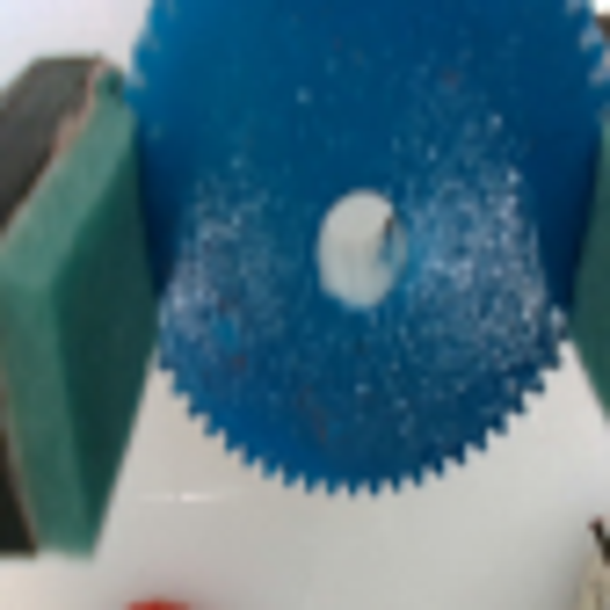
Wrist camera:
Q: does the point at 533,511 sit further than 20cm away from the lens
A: Yep
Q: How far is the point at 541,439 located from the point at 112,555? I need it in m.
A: Close to 0.337m.
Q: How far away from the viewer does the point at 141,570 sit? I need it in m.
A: Close to 0.395m.
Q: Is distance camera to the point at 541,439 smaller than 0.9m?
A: Yep
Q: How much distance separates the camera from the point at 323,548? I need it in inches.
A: Roughly 15.4in from the viewpoint.
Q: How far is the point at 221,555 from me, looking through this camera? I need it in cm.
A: 39.1cm from the camera.
